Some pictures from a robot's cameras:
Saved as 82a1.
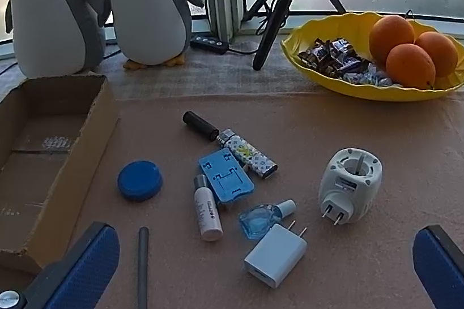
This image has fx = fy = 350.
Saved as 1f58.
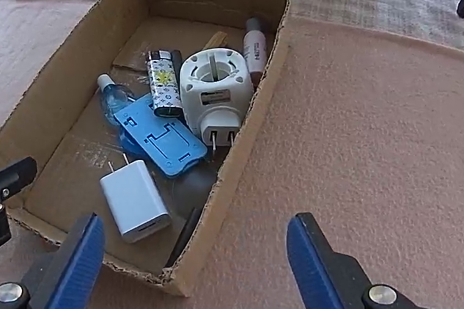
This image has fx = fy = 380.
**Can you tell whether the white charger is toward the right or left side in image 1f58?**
Left

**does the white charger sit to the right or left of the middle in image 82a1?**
Right

